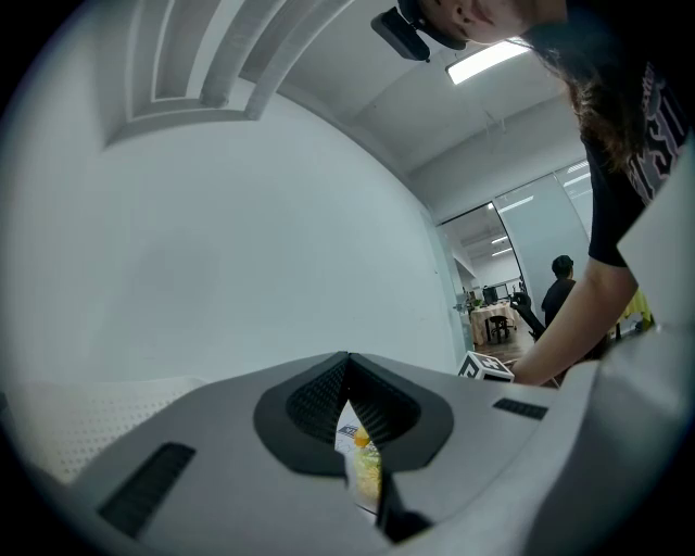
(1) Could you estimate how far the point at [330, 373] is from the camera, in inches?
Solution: 3.2
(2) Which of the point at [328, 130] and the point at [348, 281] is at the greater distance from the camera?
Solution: point at [328, 130]
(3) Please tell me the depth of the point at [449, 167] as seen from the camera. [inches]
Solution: 92.8
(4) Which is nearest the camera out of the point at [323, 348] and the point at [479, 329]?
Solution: point at [323, 348]
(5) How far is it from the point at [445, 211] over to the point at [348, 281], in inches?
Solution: 107.5
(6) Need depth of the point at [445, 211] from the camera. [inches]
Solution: 99.1
